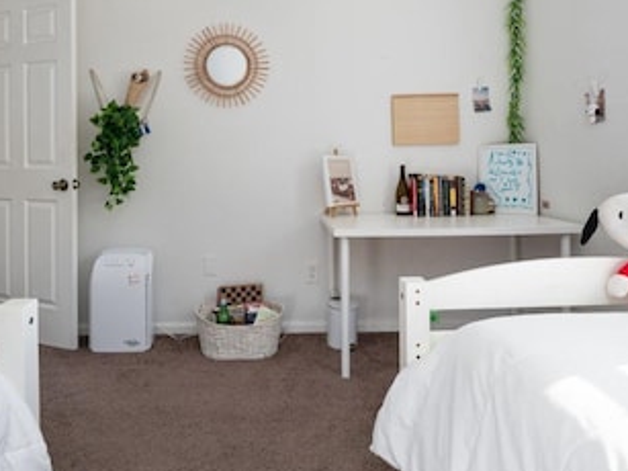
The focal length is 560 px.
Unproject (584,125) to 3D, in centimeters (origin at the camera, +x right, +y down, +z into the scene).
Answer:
(124, -52, 263)

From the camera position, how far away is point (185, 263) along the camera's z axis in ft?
10.7

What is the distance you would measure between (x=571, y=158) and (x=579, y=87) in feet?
1.14

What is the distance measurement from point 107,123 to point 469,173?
2.05 m

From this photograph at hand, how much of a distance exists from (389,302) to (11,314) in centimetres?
251

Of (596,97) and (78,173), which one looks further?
(78,173)

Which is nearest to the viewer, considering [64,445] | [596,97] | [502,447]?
[502,447]

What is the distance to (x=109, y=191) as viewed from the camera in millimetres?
3197

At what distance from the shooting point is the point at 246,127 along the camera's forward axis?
10.5 ft

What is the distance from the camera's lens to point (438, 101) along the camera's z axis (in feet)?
10.6

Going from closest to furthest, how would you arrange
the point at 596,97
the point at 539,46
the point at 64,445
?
the point at 64,445 → the point at 596,97 → the point at 539,46

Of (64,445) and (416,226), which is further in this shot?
(416,226)

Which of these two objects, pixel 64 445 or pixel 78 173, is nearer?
pixel 64 445

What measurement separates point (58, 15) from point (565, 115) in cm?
267

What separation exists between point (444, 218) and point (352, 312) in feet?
2.32

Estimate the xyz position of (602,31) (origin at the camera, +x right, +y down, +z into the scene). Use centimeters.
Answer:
(123, -88, 240)

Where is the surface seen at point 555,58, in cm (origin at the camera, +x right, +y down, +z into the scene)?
(120, -89, 280)

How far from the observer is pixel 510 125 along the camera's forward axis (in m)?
3.22

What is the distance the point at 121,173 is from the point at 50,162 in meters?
0.43

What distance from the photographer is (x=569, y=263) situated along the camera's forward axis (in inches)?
55.7

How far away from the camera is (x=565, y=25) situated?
8.79ft

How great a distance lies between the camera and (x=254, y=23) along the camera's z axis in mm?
3114

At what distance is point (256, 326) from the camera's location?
9.55 feet
